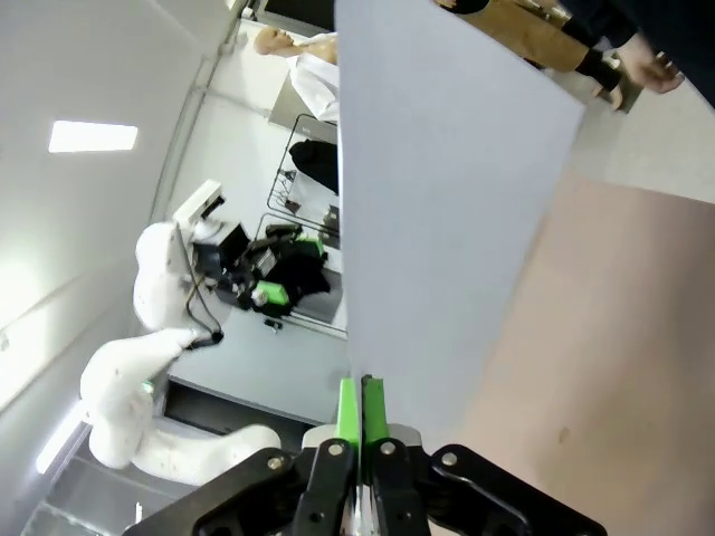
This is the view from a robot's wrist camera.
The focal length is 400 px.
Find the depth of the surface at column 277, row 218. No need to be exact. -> 4.39 m.
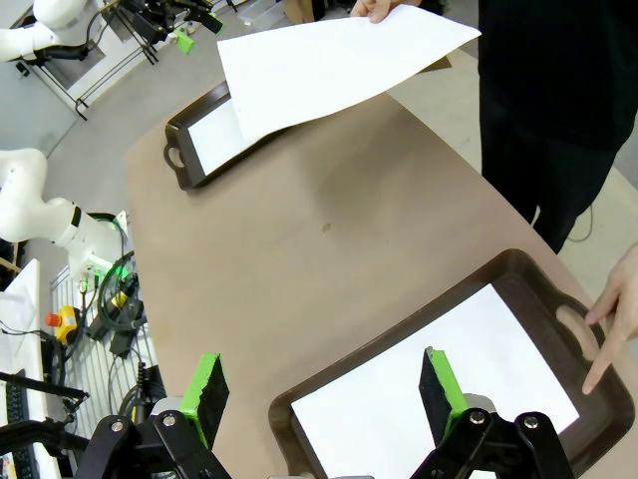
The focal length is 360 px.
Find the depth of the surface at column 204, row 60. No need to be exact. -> 2.99 m.
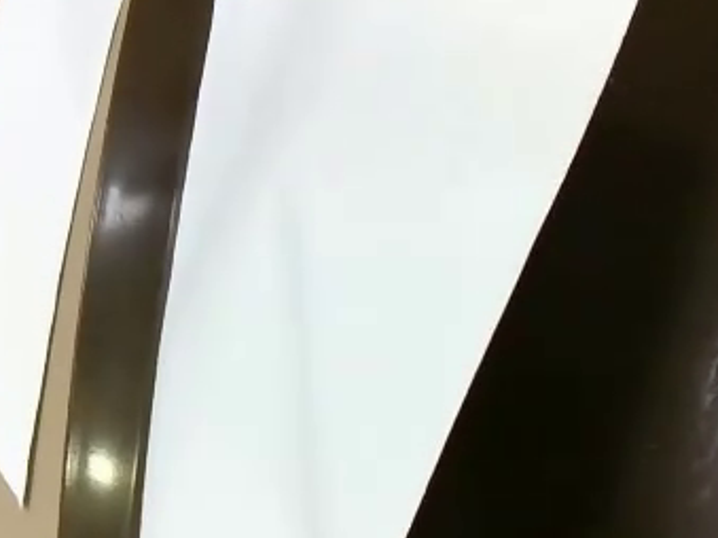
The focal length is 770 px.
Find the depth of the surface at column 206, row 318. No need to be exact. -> 0.27 m.
